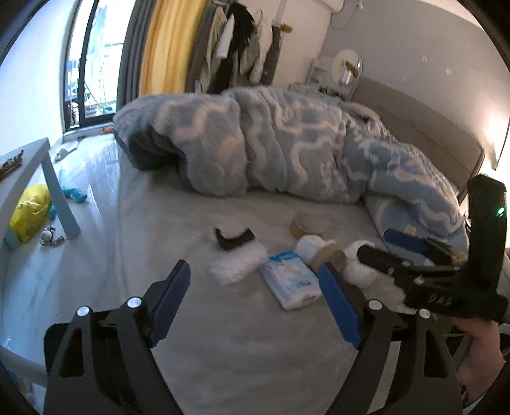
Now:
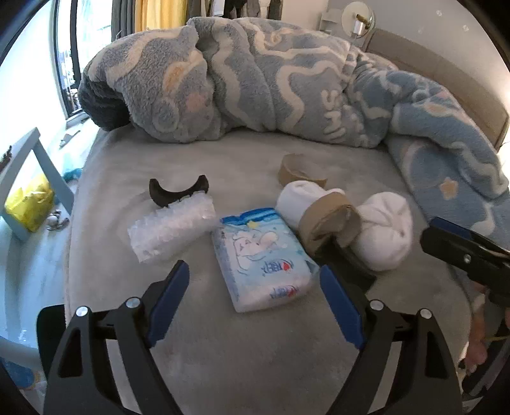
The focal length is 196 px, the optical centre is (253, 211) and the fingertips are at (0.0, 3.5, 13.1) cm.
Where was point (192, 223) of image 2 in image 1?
[256, 260]
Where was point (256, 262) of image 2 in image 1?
[293, 282]
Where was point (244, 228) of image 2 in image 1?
[280, 263]
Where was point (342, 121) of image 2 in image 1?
[332, 185]
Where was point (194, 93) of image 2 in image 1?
[236, 162]
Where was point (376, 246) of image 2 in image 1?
[355, 273]
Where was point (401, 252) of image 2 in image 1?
[371, 276]
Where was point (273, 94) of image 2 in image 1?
[287, 166]
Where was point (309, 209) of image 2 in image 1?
[317, 253]
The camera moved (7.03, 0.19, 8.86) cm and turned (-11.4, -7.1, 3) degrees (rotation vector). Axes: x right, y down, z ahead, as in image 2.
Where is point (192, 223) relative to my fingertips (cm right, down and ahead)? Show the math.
Same point in image 1: (256, 260)
Lens distortion: small
With the camera's turn undone = (256, 260) rotated by (11.4, 7.1, -3) degrees = (282, 219)
Disparity in x = 282 - 192 = 90 px
Pixels from centre = 282 - 253 = 29 px
Depth = (focal length * move right - pixels from centre * move ahead) / disparity = (196 * 7.03 - 29 * 8.86) / 90 = (1377.88 - 256.94) / 90 = 1120.94 / 90 = 12.5 cm
Right of the camera = (x - centre x) * depth / focal length = (192 - 253) * 12.5 / 196 = -3.9 cm
Down from the camera = (y - centre y) * depth / focal length = (223 - 211) * 12.5 / 196 = 0.8 cm
From the fingertips = (right, down, depth) - fingertips = (-3.9, 0.8, 12.5) - (0.0, 3.5, 13.1) = (-3.9, -2.7, -0.6) cm
Is that point where the fingertips would close? no
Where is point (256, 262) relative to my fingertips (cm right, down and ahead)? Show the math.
Same point in image 1: (293, 282)
Lens distortion: too large to triangulate
Depth by eye ~ 11.8 cm
Right of the camera = (x - centre x) * depth / focal length = (256 - 253) * 11.8 / 196 = 0.2 cm
Down from the camera = (y - centre y) * depth / focal length = (262 - 211) * 11.8 / 196 = 3.1 cm
From the fingertips = (right, down, depth) - fingertips = (0.2, 3.1, 11.8) - (0.0, 3.5, 13.1) = (0.2, -0.4, -1.3) cm
Is that point where the fingertips would close? yes
